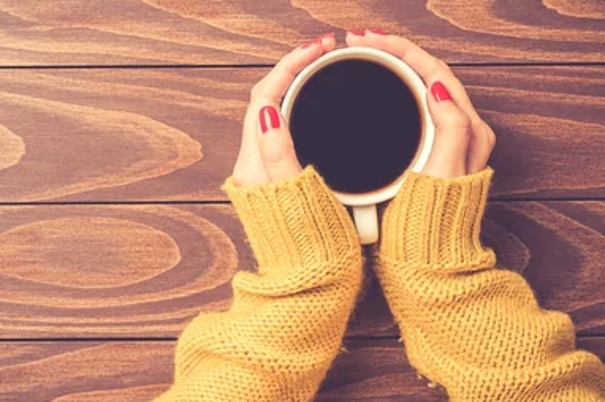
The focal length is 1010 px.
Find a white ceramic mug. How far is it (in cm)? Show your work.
Location: (422, 152)
Edges: (360, 48), (376, 241)
Span in the image = √((376 - 360)² + (241 - 48)²) = 194 px
Actual span ≈ 11.5 cm
Distance = focal length · actual span / span in the image = 1010 · 11.5 / 194 = 59.9 cm
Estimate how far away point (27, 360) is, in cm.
65.4
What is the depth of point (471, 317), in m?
0.583
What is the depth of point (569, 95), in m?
0.643
